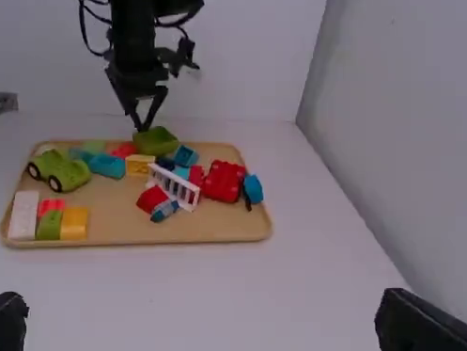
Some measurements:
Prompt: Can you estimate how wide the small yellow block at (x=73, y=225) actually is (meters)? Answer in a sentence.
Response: A grasp on the small yellow block at (x=73, y=225) requires a jaw opening of about 0.033 m.

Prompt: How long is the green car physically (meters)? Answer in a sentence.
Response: Tip to tip, the green car measures about 0.091 m.

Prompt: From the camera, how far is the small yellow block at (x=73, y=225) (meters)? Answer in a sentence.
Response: The range from the camera to the small yellow block at (x=73, y=225) is 0.490 m.

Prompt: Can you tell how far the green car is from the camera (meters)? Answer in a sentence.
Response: The distance between the lens and the green car is 0.570 m.

